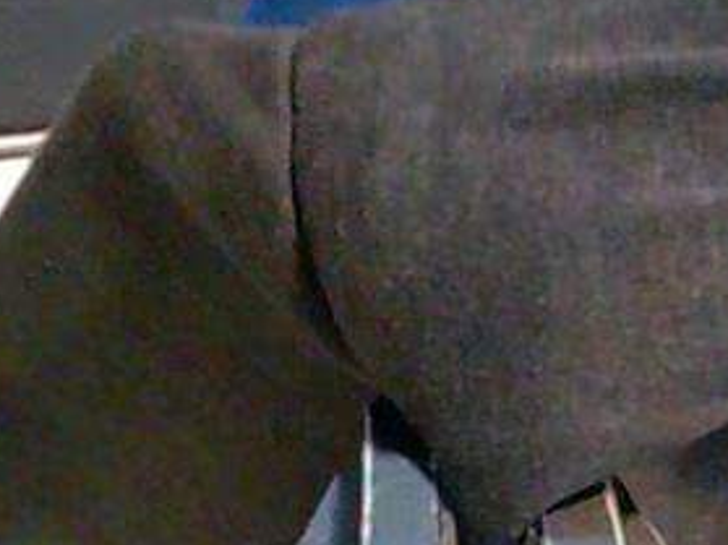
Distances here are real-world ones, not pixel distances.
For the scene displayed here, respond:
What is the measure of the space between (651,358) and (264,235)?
3.8cm

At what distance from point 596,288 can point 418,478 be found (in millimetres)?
20

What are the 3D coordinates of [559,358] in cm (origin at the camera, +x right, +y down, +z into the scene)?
(1.5, 0.7, 8.3)

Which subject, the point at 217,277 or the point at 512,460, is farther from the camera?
the point at 217,277

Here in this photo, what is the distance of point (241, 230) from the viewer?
0.342 ft

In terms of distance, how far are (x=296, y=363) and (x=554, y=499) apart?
0.129ft

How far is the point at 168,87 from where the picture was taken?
0.357 feet

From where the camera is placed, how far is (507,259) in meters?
0.084

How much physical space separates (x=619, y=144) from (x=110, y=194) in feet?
0.187

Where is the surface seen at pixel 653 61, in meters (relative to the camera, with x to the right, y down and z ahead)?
(0.025, -0.018, 0.091)

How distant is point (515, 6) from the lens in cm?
9.7

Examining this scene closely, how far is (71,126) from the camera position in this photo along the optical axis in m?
0.119

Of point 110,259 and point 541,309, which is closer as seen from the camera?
point 541,309

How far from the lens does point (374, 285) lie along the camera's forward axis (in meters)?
0.087

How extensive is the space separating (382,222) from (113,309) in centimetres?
4.9

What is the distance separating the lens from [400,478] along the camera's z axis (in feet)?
0.272

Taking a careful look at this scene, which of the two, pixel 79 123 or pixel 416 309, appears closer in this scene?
pixel 416 309

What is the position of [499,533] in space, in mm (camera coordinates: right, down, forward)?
(10, 20, 80)

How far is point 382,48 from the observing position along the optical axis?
0.322 ft

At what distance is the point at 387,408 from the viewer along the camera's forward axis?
0.300 feet
